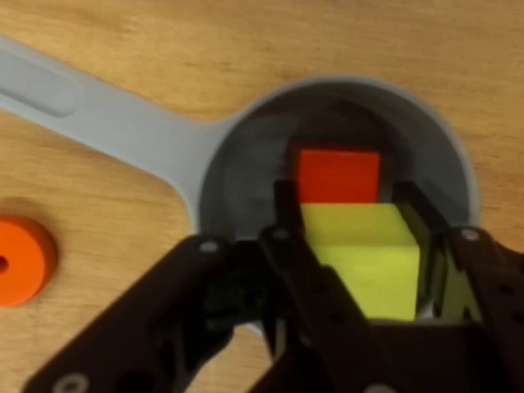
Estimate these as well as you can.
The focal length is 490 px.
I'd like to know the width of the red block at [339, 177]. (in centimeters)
1.9 cm
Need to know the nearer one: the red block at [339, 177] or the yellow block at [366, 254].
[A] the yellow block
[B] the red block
A
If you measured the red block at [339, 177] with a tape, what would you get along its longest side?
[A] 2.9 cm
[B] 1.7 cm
A
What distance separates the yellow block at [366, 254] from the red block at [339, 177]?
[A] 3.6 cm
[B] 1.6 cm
A
